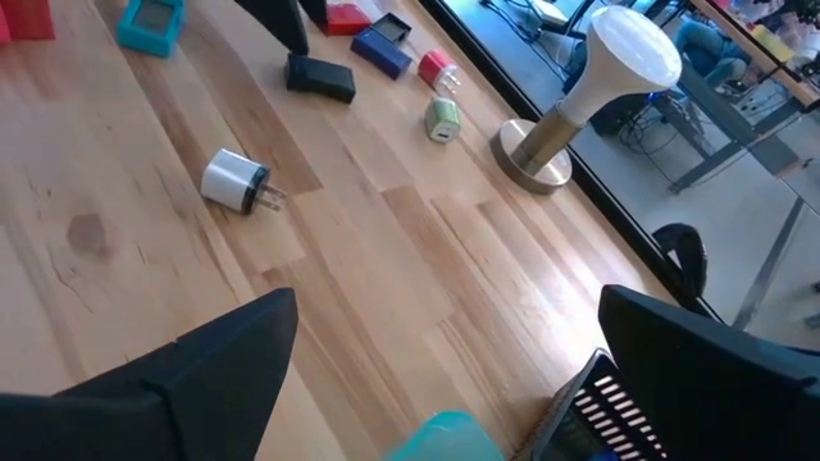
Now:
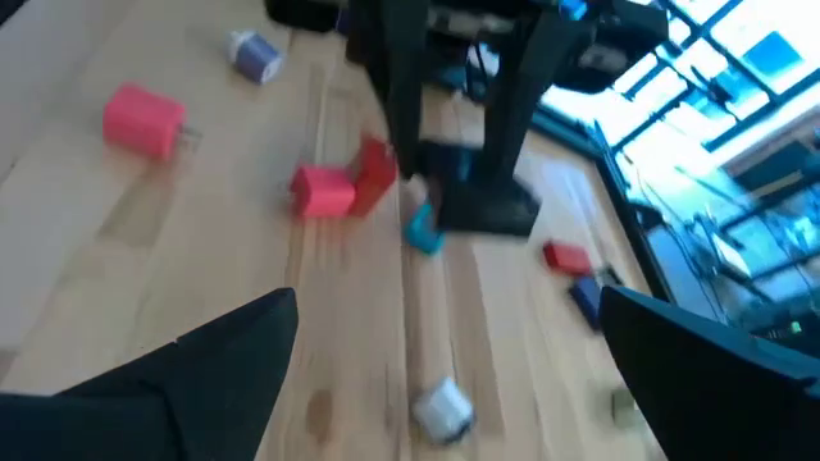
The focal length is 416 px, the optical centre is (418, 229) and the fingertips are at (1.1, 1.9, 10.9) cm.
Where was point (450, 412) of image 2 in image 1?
[233, 170]
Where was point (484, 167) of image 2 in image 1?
out of view
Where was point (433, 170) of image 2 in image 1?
out of view
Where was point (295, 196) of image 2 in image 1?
out of view
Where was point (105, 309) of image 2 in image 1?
out of view
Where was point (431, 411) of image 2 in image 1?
[210, 178]
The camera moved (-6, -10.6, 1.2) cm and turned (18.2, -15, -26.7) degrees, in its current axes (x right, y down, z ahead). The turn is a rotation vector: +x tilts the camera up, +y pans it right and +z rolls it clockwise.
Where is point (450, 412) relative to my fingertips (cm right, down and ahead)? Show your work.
Same point in image 1: (233, 170)
Lens distortion: small
Without the rotation = (233, 170) rotated by (-18.2, 15, 26.7) degrees = (364, 252)
Disparity in y = 252 − 412 = -160 px
Pixels from centre = 252 − 229 = 23 px
Depth = (focal length × move down − pixels from centre × move ahead) ÷ disparity = (416 × (-10.6) − 23 × 1.2) ÷ (-160) = (-4409.6 − 27.6) ÷ (-160) = -4437.2 ÷ (-160) = 27.7 cm
Right of the camera = (x − centre x) × depth ÷ focal length = (450 − 418) × 27.7 ÷ 416 = 2.1 cm
Down from the camera = (y − centre y) × depth ÷ focal length = (412 − 229) × 27.7 ÷ 416 = 12.2 cm
From the fingertips = (right, down, depth) − fingertips = (2.1, 12.2, 27.7) − (1.1, 1.9, 10.9) = (1.0, 10.3, 16.8) cm
Between the fingers? no
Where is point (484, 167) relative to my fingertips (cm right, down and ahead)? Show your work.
Same point in image 1: out of view, so can't triangulate
Depth ≈ 15.9 cm
Right of the camera = (x − centre x) × depth ÷ focal length = (484 − 418) × 15.9 ÷ 416 = 2.5 cm
Down from the camera = (y − centre y) × depth ÷ focal length = (167 − 229) × 15.9 ÷ 416 = -2.4 cm
From the fingertips = (right, down, depth) − fingertips = (2.5, -2.4, 15.9) − (1.1, 1.9, 10.9) = (1.4, -4.3, 5.0) cm
Between the fingers? no
